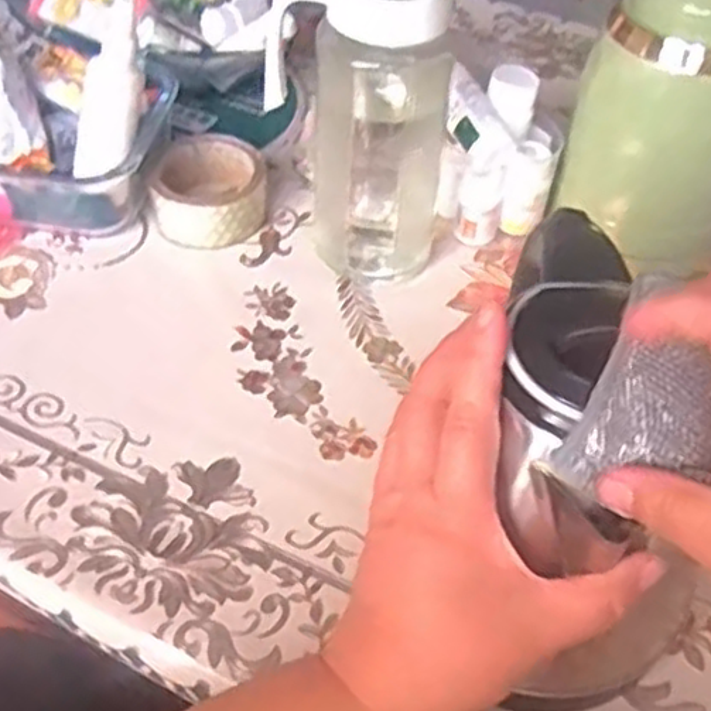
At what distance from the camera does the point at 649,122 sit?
0.609 metres

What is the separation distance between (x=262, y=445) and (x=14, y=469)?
14.1 cm

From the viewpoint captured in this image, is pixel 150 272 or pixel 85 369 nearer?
pixel 85 369

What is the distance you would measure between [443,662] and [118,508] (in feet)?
0.818

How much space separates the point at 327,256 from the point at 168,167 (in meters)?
0.137

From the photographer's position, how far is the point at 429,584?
0.332 m

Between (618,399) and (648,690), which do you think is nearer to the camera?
(618,399)

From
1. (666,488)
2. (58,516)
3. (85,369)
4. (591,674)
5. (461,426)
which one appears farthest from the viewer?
(85,369)

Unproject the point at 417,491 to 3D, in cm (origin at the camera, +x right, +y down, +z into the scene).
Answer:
(2.5, 5.4, 35.1)

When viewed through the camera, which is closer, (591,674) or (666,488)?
(666,488)

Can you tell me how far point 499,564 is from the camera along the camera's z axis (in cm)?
33.2

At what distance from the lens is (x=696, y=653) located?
0.455 metres

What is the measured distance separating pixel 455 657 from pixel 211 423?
0.269 metres

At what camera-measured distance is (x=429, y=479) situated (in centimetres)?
34.8

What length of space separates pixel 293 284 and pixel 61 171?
0.588 feet

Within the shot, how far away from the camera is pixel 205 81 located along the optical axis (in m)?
0.767

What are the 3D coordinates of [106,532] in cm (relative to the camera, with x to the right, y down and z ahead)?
(-13.7, 9.7, 49.6)

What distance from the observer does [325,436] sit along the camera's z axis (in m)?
0.549

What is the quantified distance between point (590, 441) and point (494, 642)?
0.271 ft

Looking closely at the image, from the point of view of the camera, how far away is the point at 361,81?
56.3 cm

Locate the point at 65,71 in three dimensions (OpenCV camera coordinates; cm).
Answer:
(-20.7, -20.3, 66.3)

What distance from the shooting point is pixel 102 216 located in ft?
2.160

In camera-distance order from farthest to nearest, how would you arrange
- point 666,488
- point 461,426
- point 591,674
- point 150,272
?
point 150,272 → point 591,674 → point 461,426 → point 666,488
